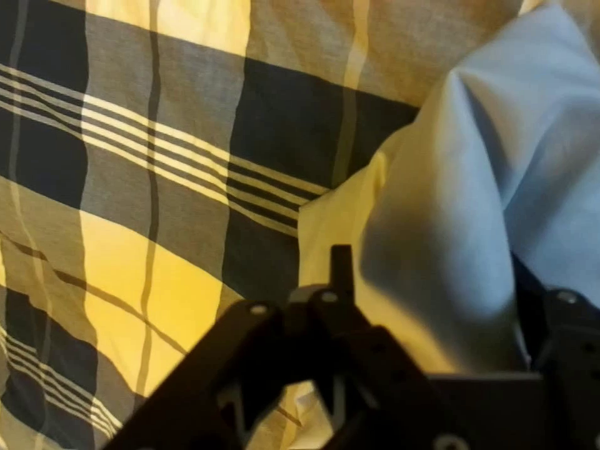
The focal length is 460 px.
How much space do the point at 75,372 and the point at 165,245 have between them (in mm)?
241

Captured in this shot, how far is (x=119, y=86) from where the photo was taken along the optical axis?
1.180 ft

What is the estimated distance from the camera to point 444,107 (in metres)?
0.144

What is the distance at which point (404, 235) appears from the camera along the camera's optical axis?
0.147m

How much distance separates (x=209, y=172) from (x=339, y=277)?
0.207m

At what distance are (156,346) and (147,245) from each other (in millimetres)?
92

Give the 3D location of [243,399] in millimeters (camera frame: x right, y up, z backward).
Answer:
(-12, -39, -103)

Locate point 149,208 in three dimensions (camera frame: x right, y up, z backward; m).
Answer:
(-0.118, 0.013, -0.372)

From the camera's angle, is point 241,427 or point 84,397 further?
point 84,397

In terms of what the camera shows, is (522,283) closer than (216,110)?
Yes

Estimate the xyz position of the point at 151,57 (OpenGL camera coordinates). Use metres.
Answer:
(-0.104, 0.118, -0.332)

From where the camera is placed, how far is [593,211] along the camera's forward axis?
0.154 meters

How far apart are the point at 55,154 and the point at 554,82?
402mm

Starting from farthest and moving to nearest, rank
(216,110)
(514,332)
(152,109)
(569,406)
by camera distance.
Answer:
(152,109) → (216,110) → (514,332) → (569,406)

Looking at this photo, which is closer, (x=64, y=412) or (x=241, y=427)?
(x=241, y=427)

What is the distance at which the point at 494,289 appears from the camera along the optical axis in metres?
0.130

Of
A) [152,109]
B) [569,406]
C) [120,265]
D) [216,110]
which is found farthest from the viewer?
[120,265]

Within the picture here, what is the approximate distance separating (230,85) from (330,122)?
3.07 inches

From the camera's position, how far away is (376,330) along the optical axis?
10.1 centimetres

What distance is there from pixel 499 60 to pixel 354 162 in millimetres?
113

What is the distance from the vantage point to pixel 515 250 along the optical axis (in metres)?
0.161

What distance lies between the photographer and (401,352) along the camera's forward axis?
0.093 m

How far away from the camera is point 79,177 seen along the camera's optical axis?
1.346 feet
